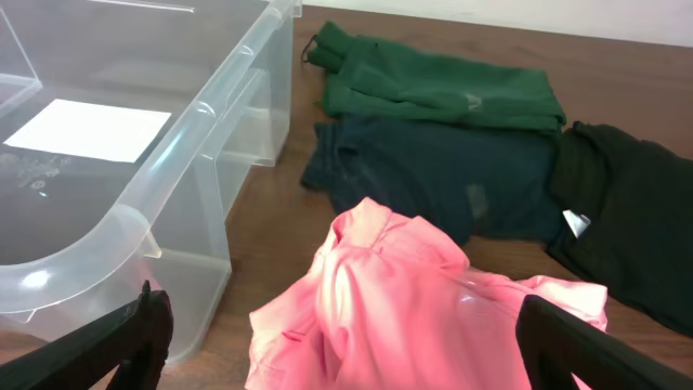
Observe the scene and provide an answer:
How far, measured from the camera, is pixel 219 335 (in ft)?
0.694

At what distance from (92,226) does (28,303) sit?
166 millimetres

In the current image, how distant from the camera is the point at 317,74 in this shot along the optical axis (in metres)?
0.416

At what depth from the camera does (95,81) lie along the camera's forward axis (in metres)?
0.376

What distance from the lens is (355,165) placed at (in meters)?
0.281

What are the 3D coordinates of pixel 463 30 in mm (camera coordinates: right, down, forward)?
(177, -239, 513)

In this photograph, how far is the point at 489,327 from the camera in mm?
177

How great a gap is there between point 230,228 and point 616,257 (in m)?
0.276

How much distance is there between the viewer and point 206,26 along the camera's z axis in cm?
30.3

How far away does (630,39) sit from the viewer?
525 millimetres

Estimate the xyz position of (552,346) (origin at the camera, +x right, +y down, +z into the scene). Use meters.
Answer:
(0.048, 0.035, 0.080)

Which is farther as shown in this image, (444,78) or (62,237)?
(444,78)

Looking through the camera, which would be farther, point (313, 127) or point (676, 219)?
point (313, 127)

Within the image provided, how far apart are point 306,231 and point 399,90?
0.160 m

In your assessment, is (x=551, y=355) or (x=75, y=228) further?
(x=75, y=228)

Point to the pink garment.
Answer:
(401, 303)

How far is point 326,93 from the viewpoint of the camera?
34.2 centimetres

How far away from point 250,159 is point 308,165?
0.164 ft
